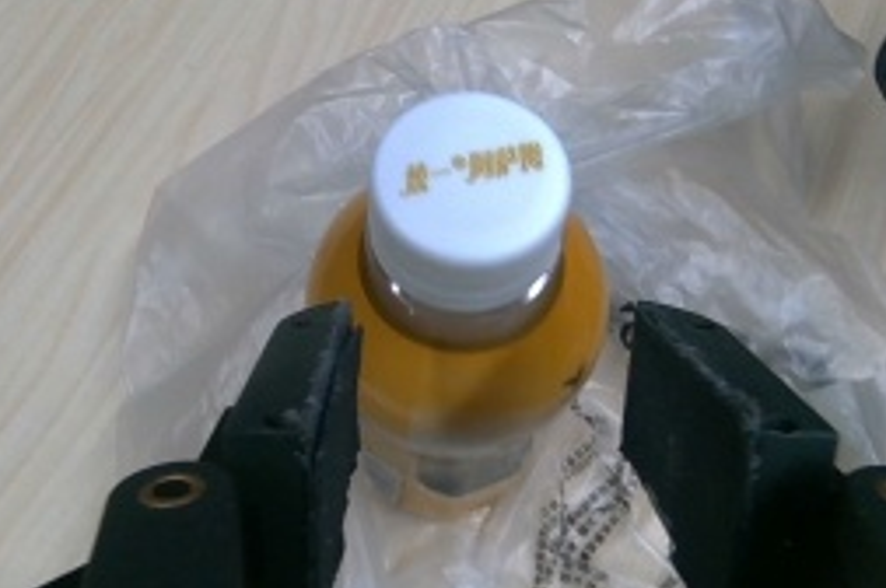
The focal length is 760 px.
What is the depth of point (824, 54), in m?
0.254
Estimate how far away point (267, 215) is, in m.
0.235
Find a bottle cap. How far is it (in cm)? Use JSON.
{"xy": [471, 176], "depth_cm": 11.2}
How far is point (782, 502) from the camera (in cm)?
7.2
